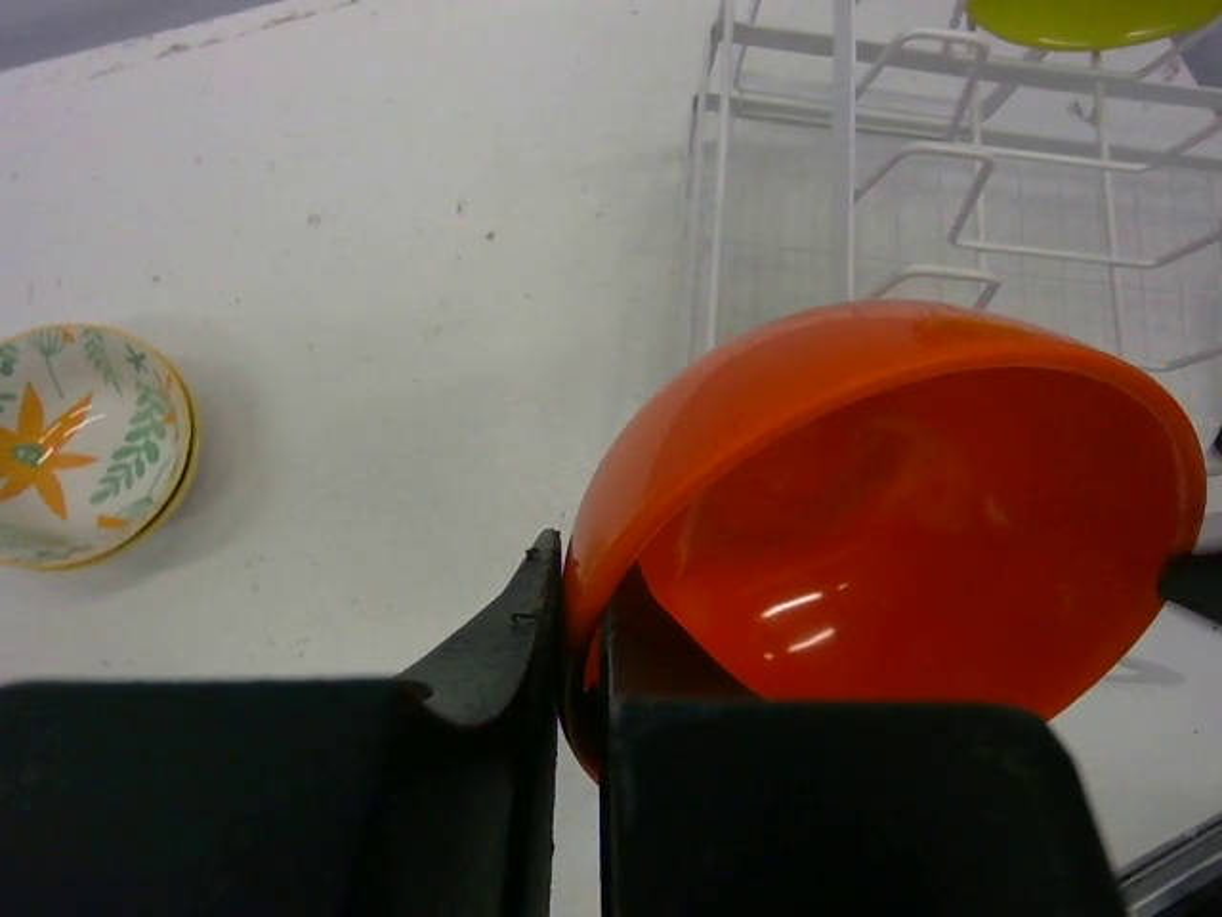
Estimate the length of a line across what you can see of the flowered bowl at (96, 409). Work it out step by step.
True size ≈ 11.5 cm
Opposite edges: (96, 327), (96, 558)
Apparent size = 558 - 327 = 231 px
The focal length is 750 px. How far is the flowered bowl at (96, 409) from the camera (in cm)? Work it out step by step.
Distance = focal length · true size / apparent size = 750 · 11.5 / 231 = 37.3 cm
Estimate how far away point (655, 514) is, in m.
0.09
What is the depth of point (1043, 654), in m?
0.15
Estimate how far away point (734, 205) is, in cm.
48.7
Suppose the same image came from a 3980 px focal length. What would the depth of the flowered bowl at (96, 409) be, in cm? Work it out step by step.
Distance = focal length · true size / apparent size = 3980 · 11.5 / 231 = 198.1 cm
